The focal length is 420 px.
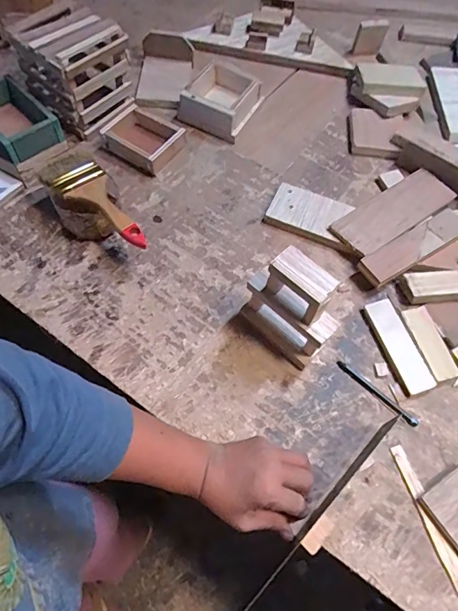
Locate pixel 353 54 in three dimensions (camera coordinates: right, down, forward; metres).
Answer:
(0.244, -0.492, 0.820)

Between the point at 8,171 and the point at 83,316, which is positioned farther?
the point at 8,171

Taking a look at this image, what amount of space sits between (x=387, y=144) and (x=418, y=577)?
0.623 meters

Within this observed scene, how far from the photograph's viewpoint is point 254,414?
0.501m

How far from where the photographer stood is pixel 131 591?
100.8 cm

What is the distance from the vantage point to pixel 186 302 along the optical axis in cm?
56.2

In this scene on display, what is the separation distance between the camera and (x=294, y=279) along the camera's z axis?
1.387ft

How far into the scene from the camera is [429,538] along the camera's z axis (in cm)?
44.5

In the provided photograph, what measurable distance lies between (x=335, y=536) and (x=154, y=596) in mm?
780

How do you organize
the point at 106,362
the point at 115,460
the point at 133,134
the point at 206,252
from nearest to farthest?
the point at 115,460 → the point at 106,362 → the point at 206,252 → the point at 133,134

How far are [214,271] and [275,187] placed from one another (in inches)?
7.13

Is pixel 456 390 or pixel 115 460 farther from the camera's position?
pixel 456 390

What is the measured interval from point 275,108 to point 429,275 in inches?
15.72

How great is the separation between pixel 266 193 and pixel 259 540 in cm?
88.7

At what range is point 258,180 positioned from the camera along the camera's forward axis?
0.673m

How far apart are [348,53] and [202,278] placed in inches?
23.03

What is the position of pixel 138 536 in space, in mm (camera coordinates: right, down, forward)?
(-227, 582, 1051)

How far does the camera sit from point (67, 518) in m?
0.552

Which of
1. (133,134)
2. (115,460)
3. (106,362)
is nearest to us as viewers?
(115,460)

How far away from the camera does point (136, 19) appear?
890 millimetres

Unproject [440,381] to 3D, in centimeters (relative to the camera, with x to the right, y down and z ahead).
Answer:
(26.0, 9.3, 51.4)

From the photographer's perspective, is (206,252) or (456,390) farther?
(206,252)

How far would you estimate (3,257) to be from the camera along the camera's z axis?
580 millimetres
